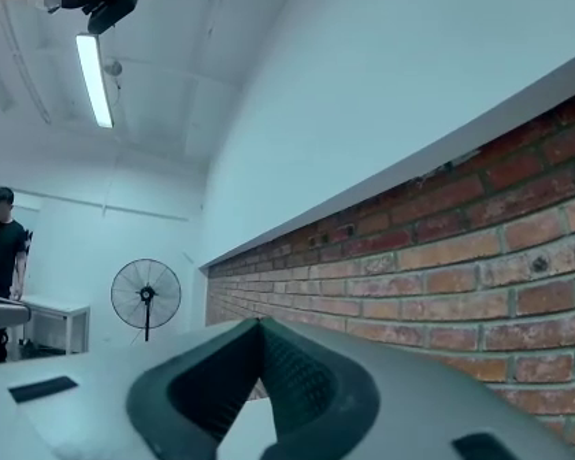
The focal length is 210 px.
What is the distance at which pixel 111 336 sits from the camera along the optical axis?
1.844 meters

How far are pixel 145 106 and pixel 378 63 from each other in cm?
257.6

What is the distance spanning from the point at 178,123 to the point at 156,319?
2.345 m

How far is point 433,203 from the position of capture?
41.9cm

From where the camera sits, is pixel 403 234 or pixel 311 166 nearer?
pixel 403 234

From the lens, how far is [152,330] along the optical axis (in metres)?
2.144

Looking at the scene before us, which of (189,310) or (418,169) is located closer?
(418,169)

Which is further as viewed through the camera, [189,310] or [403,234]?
[189,310]

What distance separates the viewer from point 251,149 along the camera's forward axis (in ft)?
3.851

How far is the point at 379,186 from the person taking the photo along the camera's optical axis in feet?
1.534

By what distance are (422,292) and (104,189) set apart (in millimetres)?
3259

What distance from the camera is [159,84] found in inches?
62.98

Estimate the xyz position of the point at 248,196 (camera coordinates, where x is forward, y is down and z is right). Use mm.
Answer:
(1099, -181, -211)

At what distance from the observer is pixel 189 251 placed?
8.549 ft

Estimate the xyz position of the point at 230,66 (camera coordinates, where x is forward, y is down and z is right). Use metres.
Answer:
(1.535, -1.511, -0.498)

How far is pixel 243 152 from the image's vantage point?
4.328 feet

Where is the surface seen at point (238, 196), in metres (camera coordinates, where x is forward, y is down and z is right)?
(1.265, -0.210, -0.305)

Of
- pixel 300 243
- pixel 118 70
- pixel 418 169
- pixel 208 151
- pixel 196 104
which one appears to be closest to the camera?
pixel 418 169

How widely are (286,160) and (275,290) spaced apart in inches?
23.73

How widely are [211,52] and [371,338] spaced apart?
222.2cm

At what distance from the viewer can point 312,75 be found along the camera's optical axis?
65.8cm

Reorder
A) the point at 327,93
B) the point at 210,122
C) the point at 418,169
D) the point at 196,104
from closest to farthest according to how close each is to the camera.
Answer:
the point at 418,169
the point at 327,93
the point at 196,104
the point at 210,122

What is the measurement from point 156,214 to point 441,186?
9.613ft
